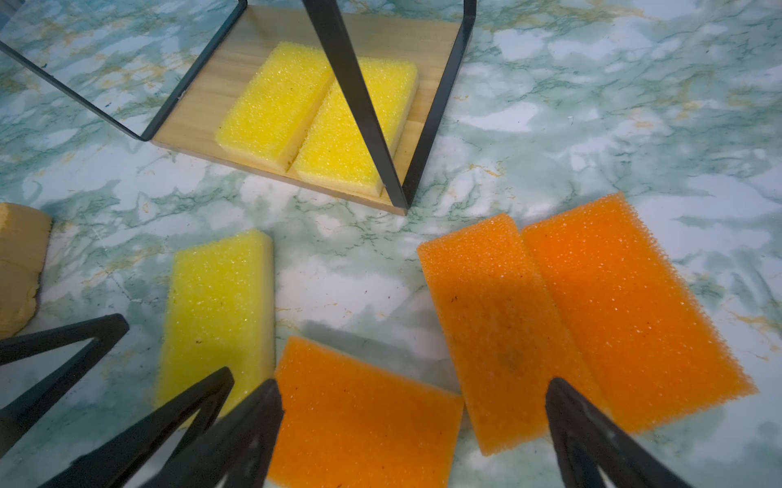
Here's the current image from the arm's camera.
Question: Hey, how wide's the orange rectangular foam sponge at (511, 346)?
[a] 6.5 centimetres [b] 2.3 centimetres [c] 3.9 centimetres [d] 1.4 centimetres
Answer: a

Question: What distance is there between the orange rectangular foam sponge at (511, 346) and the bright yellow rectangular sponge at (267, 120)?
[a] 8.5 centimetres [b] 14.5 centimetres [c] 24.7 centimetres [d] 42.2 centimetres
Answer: c

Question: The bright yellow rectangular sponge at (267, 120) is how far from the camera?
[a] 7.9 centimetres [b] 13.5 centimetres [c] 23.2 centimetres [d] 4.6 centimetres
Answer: c

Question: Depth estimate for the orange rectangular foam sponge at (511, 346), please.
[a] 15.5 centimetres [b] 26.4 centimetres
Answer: a

